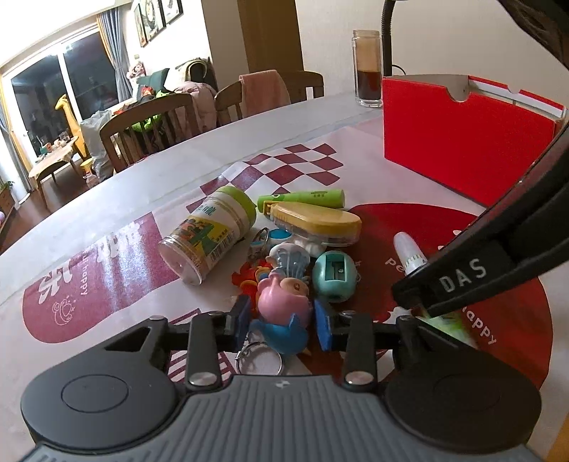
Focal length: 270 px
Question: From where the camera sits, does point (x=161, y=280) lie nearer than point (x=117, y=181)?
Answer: yes

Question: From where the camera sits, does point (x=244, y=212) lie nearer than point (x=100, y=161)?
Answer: yes

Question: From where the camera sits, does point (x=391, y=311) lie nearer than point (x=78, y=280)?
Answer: yes

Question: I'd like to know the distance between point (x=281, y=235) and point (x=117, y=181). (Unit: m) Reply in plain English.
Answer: Point (x=281, y=235) and point (x=117, y=181) sit about 0.353m from each other.

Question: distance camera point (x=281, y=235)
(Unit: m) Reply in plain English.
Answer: Relative to the camera, point (x=281, y=235) sits at a depth of 0.201m.

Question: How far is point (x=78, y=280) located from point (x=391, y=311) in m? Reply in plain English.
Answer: From point (x=78, y=280) to point (x=391, y=311) it is 0.296m.

